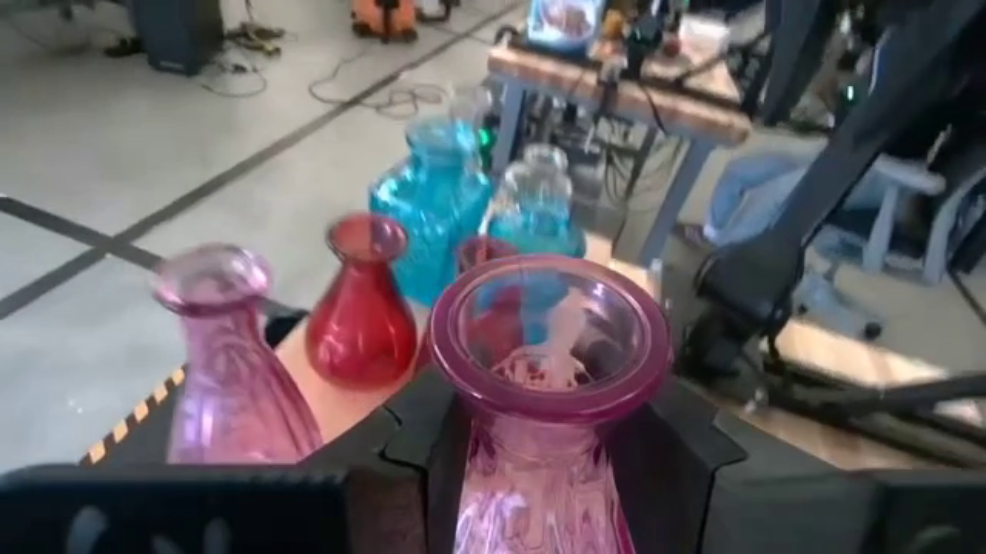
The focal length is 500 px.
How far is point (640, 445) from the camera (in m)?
0.08
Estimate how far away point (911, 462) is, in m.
0.55
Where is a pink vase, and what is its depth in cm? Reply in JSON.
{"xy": [244, 420], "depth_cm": 19.5}
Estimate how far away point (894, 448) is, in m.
0.56
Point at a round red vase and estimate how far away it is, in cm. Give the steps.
Location: (361, 336)
Opposite edges: (361, 213), (361, 387)
Size in the image = 387 - 213 = 174 px
Actual size ~ 10.3 cm
Distance = focal length * actual size / size in the image = 500 * 10.3 / 174 = 29.6 cm
